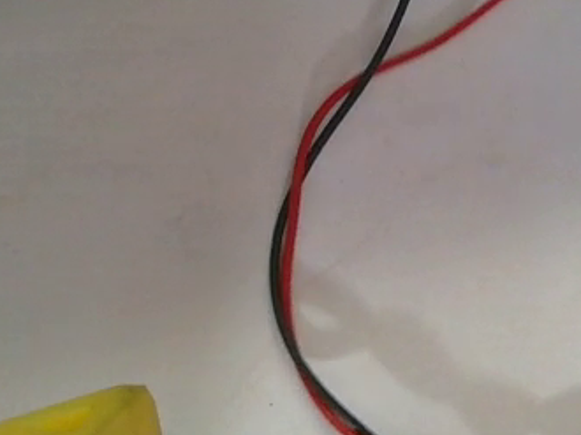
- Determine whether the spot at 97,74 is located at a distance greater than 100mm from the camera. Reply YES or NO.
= YES
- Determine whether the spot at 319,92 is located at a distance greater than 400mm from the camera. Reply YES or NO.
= NO
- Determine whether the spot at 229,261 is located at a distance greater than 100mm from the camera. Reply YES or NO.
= YES
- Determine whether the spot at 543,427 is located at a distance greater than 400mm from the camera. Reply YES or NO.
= NO
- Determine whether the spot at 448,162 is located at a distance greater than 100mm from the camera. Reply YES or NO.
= YES
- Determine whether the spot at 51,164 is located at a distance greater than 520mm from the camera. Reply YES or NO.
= NO
